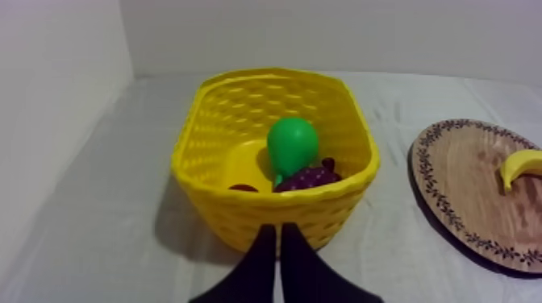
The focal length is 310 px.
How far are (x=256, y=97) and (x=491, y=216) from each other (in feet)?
1.141

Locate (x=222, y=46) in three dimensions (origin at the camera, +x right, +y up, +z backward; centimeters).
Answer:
(-10.3, 23.1, -63.1)

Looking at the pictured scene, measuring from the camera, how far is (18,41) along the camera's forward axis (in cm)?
29.1

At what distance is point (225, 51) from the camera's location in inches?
25.16

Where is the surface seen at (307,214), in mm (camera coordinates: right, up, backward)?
(30, -48, -245)

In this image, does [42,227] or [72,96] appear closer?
[42,227]

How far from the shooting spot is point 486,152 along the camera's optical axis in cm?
40.5

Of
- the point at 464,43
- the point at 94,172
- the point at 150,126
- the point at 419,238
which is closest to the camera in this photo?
the point at 419,238

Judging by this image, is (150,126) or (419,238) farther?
(150,126)

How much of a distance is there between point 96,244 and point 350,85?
20.70 inches

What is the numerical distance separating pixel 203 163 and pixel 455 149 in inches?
14.28

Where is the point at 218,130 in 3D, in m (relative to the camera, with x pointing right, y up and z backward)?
(-0.066, 0.031, -0.395)

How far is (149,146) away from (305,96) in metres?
0.248

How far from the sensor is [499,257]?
0.860 feet

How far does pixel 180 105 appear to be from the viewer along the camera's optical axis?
55.6 cm

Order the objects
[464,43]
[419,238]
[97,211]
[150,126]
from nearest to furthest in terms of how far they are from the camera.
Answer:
1. [419,238]
2. [97,211]
3. [150,126]
4. [464,43]

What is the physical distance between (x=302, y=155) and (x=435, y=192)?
0.176 m

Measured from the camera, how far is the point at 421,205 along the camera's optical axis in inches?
13.78

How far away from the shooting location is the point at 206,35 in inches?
24.26

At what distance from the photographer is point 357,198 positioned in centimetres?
26.5

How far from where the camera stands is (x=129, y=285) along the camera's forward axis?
274mm

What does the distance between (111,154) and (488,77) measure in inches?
33.49
